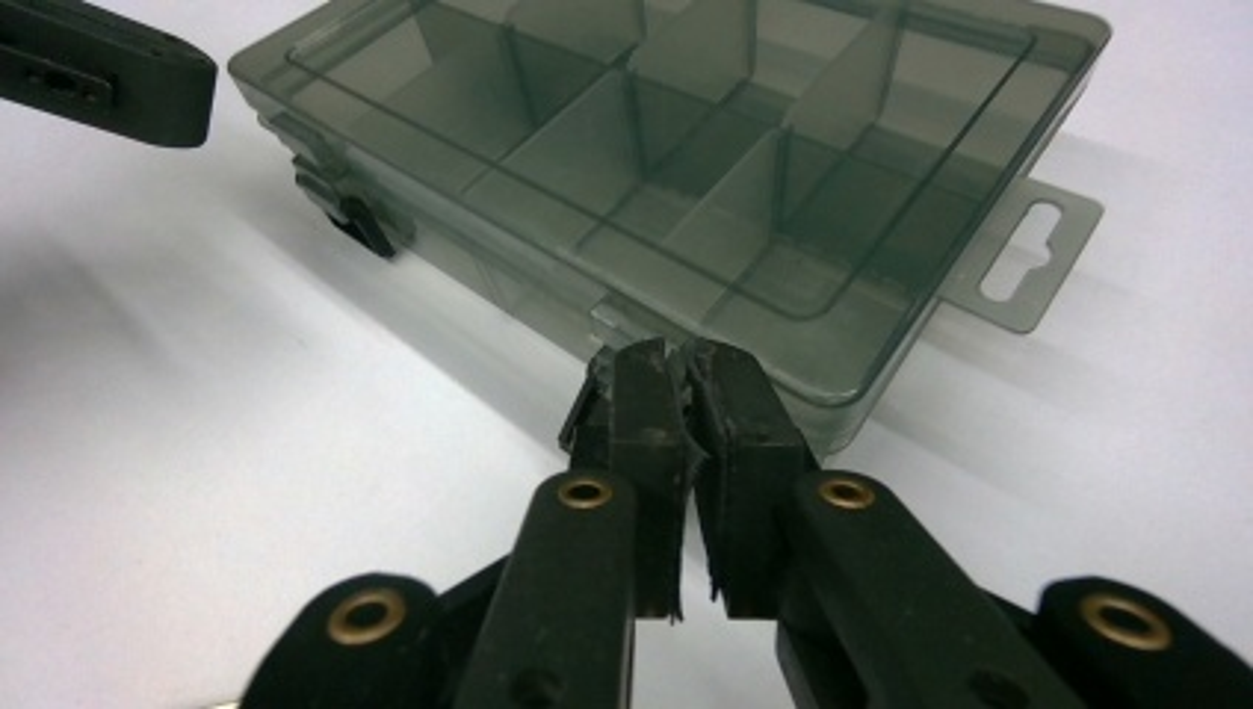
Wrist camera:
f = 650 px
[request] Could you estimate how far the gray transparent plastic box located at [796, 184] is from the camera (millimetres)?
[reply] Approx. 162 millimetres
